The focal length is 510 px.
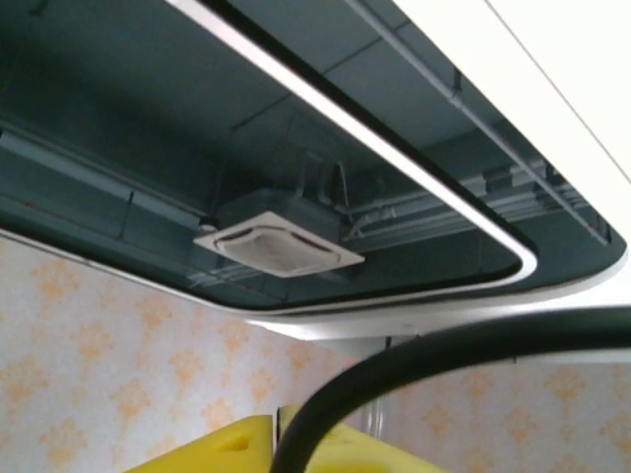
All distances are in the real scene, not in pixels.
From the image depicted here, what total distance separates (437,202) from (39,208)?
260.6cm

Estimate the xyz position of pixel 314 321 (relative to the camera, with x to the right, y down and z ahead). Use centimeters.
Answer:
(-1.1, 76.1, 456.0)

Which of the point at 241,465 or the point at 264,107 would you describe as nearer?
the point at 241,465

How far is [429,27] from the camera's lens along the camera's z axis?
1.576 m

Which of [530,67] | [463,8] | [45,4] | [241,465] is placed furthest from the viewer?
[45,4]

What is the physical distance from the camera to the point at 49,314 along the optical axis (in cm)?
59.5

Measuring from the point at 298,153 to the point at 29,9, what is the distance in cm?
180.9

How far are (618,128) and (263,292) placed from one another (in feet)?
10.661

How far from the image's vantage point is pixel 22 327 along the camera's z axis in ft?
1.875

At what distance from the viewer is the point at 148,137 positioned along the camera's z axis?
3.464 m

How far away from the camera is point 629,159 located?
210.1 cm

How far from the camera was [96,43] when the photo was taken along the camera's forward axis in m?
2.781

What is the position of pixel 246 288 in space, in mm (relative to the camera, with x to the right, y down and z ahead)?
(-634, 479, 4599)

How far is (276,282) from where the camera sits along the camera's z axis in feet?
15.196

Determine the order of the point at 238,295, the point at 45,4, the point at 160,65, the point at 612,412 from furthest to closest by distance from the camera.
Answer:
the point at 238,295 > the point at 160,65 > the point at 45,4 > the point at 612,412

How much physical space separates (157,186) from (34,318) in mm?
3021

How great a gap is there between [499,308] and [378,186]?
1.231 meters

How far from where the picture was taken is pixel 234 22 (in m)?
1.654

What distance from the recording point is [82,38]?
9.041 ft

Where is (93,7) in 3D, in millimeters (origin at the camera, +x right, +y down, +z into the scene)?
(-1145, -1185, 2557)

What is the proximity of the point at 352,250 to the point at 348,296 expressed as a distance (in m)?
0.429

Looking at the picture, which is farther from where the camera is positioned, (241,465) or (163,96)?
(163,96)
